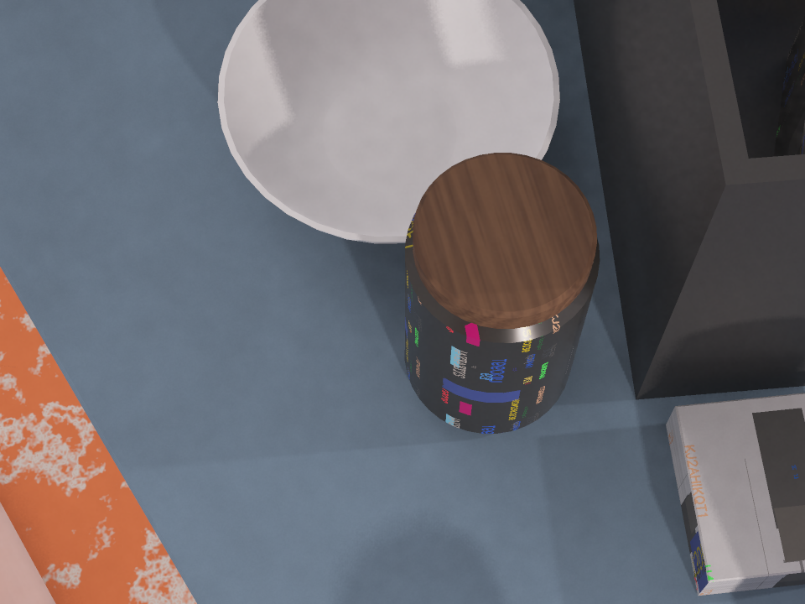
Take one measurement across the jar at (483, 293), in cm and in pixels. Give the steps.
Physical span ≈ 7.7 cm
Edges: (405, 293), (592, 293)
Span in pixels = 592 - 405 = 187 px
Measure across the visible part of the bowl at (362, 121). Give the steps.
Physical span ≈ 16.3 cm
Edges: (220, 121), (556, 121)
Span in pixels = 556 - 220 = 336 px
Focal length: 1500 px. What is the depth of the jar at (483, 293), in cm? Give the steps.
Depth = focal length * physical span / span in pixels = 1500 * 7.7 / 187 = 61.8 cm
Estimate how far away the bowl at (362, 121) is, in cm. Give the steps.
Depth = focal length * physical span / span in pixels = 1500 * 16.3 / 336 = 72.8 cm
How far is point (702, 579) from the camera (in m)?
0.669
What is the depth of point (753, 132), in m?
0.776
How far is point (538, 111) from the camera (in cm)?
74.5
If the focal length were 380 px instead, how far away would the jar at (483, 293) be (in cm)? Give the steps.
Depth = focal length * physical span / span in pixels = 380 * 7.7 / 187 = 15.6 cm
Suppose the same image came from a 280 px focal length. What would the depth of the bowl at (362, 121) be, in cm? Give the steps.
Depth = focal length * physical span / span in pixels = 280 * 16.3 / 336 = 13.6 cm
